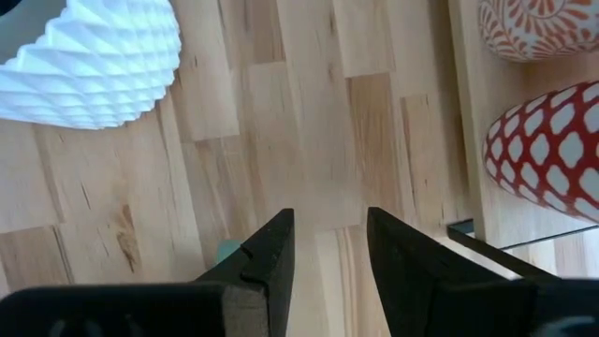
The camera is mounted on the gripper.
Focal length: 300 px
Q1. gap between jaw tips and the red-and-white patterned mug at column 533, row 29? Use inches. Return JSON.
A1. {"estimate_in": 6.4}

